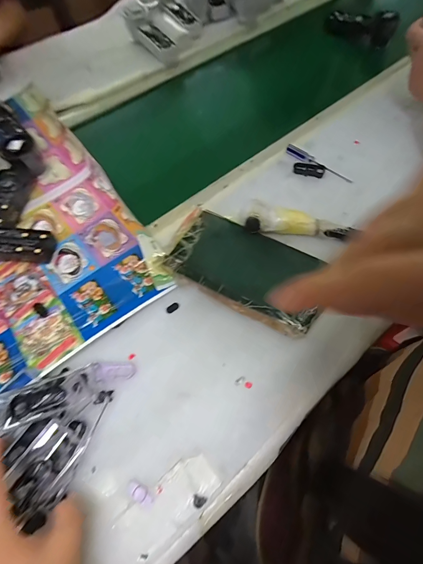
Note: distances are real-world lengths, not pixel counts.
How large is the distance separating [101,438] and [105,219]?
1.035 ft

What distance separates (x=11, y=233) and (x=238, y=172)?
1.185ft

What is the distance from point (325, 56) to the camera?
809 mm

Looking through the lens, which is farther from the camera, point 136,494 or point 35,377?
point 35,377

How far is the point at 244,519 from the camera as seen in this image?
42.2cm

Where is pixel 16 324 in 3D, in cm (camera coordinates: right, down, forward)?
(-25.1, 5.6, 40.3)

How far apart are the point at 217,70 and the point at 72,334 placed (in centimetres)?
103.7

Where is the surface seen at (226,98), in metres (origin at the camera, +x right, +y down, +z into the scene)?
(0.064, -0.702, 1.149)

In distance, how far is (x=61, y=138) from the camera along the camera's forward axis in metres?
0.577

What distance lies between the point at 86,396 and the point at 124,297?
126 millimetres

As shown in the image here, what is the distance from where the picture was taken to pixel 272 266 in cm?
38.6

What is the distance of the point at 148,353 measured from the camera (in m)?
0.367

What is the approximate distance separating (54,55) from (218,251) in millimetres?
721

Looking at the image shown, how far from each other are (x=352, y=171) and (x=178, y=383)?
0.425 metres

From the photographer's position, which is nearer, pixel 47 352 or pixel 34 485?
pixel 34 485

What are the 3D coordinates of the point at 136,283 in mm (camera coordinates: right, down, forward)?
(-99, 3, 409)

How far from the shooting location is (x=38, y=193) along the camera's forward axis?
0.542 m

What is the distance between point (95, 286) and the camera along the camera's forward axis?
0.415 m

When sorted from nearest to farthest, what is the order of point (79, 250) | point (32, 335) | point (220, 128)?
point (32, 335), point (79, 250), point (220, 128)

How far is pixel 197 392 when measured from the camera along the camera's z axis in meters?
0.341

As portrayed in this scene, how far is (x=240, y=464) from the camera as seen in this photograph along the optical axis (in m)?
0.302

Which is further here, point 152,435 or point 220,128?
point 220,128

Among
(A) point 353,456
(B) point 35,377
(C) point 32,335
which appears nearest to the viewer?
(A) point 353,456
